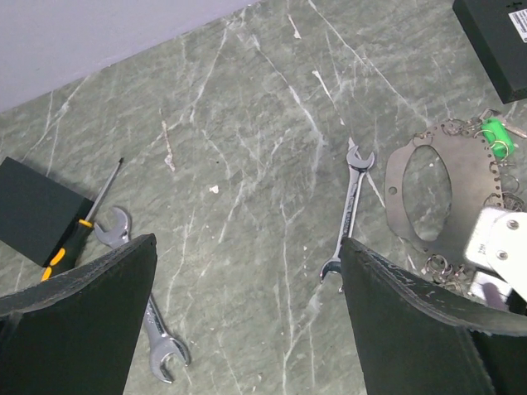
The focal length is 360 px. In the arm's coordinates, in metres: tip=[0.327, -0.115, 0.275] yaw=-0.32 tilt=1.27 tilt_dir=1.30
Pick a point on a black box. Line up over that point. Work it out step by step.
Black box: pixel (26, 209)
Going straight down, the gripper lands at: (299, 305)
Gap right in the picture ≈ -0.355 m
Gap up in the picture ≈ 0.124 m
Picture right, in the arm's axes = (cos(yaw), sin(yaw)) = (cos(-0.32), sin(-0.32)) = (0.949, -0.315)
Picture up, in the arm's axes = (-sin(yaw), cos(yaw)) = (0.315, 0.949)
Move = gap right * picture right + gap up * picture up = -0.355 * (0.949, -0.315) + 0.124 * (0.315, 0.949) = (-0.298, 0.230) m
New position = tip + move = (0.327, -0.115) + (-0.298, 0.230) = (0.029, 0.115) m
Distance to move = sqrt((-0.298)^2 + 0.230^2) = 0.376 m
Already lined up (within 0.02 m)? 0.376 >= 0.02, so no
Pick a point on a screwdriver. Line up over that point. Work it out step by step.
Screwdriver: pixel (64, 261)
Going straight down, the gripper lands at: (299, 305)
Gap right in the picture ≈ -0.286 m
Gap up in the picture ≈ 0.053 m
Picture right, in the arm's axes = (cos(yaw), sin(yaw)) = (cos(-0.32), sin(-0.32)) = (0.949, -0.315)
Picture up, in the arm's axes = (-sin(yaw), cos(yaw)) = (0.315, 0.949)
Move = gap right * picture right + gap up * picture up = -0.286 * (0.949, -0.315) + 0.053 * (0.315, 0.949) = (-0.255, 0.140) m
New position = tip + move = (0.327, -0.115) + (-0.255, 0.140) = (0.072, 0.025) m
Distance to move = sqrt((-0.255)^2 + 0.140^2) = 0.291 m
Already lined up (within 0.02 m)? 0.291 >= 0.02, so no
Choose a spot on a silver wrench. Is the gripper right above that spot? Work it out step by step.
Silver wrench: pixel (359, 165)
Going straight down, the gripper lands at: (299, 305)
Gap right in the picture ≈ 0.076 m
Gap up in the picture ≈ 0.158 m
Picture right, in the arm's axes = (cos(yaw), sin(yaw)) = (cos(-0.32), sin(-0.32)) = (0.949, -0.315)
Picture up, in the arm's axes = (-sin(yaw), cos(yaw)) = (0.315, 0.949)
Move = gap right * picture right + gap up * picture up = 0.076 * (0.949, -0.315) + 0.158 * (0.315, 0.949) = (0.122, 0.126) m
New position = tip + move = (0.327, -0.115) + (0.122, 0.126) = (0.449, 0.011) m
Distance to move = sqrt(0.122^2 + 0.126^2) = 0.175 m
Lined up (within 0.02 m)? 0.175 >= 0.02, so no
